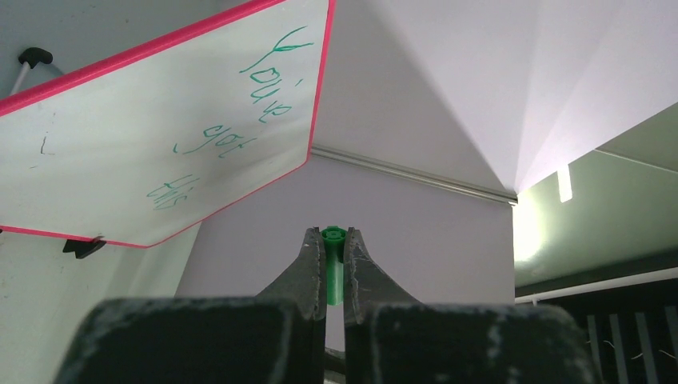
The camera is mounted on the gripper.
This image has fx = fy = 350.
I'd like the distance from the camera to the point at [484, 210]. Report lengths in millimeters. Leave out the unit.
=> 1057
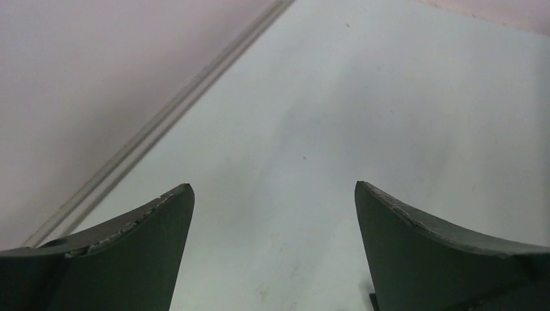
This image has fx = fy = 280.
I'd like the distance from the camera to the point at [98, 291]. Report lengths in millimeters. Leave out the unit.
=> 70
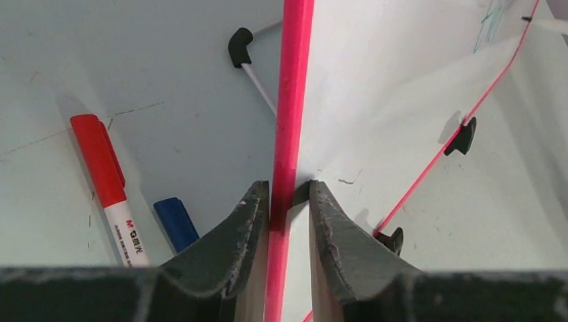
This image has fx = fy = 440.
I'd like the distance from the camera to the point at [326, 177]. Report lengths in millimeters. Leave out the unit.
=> 156
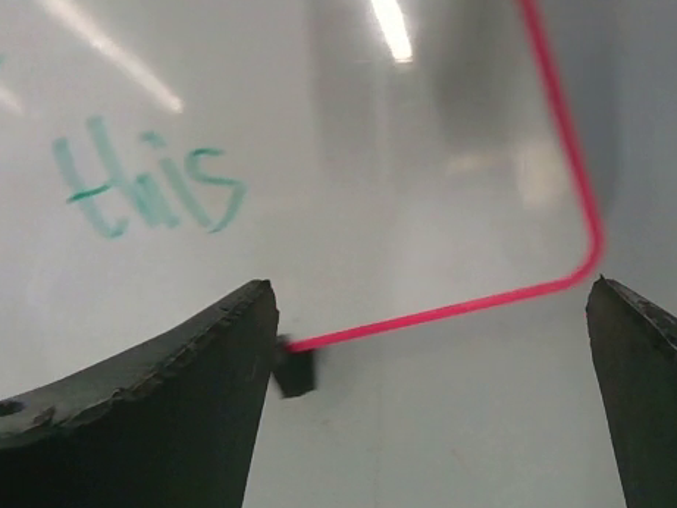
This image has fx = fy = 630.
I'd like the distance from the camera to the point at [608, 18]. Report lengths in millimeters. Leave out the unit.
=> 300
